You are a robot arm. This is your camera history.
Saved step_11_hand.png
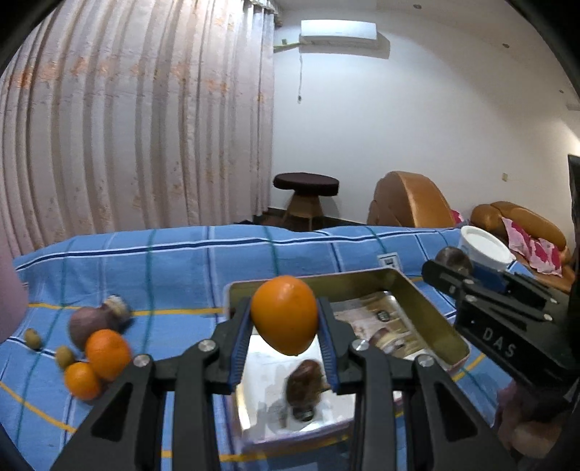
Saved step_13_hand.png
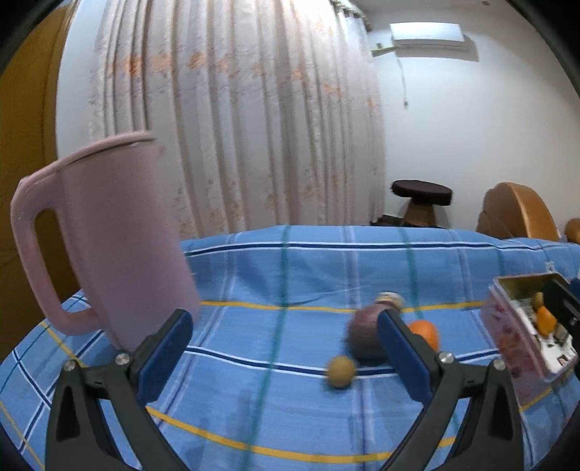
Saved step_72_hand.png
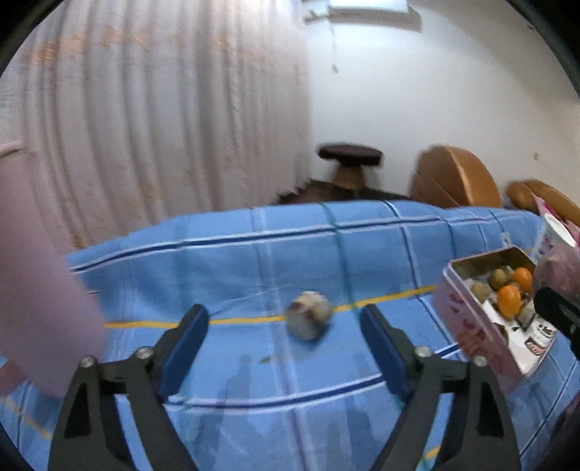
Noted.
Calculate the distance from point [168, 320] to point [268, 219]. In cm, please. Approximately 13.9 centimetres.
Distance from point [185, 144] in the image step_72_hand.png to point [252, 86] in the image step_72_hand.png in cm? approx 70.5 centimetres
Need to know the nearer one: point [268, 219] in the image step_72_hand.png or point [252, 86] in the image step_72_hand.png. Point [268, 219] in the image step_72_hand.png is closest.
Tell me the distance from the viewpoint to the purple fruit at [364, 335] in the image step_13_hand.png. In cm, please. Close to 15.8 centimetres.
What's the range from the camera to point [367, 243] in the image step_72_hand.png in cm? Estimated at 20.8 centimetres.
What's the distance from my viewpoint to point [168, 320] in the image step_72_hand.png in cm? 18.1 centimetres.
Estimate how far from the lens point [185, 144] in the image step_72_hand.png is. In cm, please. About 85.9 centimetres from the camera.
